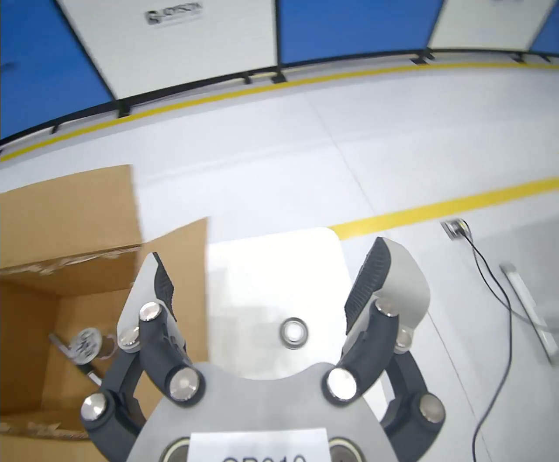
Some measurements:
Operator: whether the point at (x=447, y=59) is farther from the viewer than the point at (x=181, y=132)
Format: JSON
Robot: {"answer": true}
Operator: Depth to the box wall at (x=65, y=244), please. Report lengths in feet. Round it. Format: JSON
Robot: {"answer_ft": 1}
Operator: Please tell me whether the point at (x=214, y=238) or the point at (x=295, y=23) is farther from the camera. Format: JSON
Robot: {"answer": "point at (x=295, y=23)"}
Operator: What depth does the camera see the point at (x=301, y=222) at in feet? Round it. Format: JSON
Robot: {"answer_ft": 4}
Operator: Tell me the distance from the camera to the point at (x=258, y=82). Report lengths in feet. Round it. Format: JSON
Robot: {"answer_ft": 6}
Operator: Need depth of the point at (x=497, y=237) from the camera. Report lengths in feet. Round it. Format: JSON
Robot: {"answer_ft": 3}
Operator: If you stretched a string from the box wall at (x=65, y=244) straight to the point at (x=258, y=82), how long would it be in feet? Round it. Format: JSON
Robot: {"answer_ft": 7}
Operator: Please compute the straight-line distance between the point at (x=497, y=237) and the point at (x=295, y=23). Report lengths in feet. Round it. Format: JSON
Robot: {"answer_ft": 7}
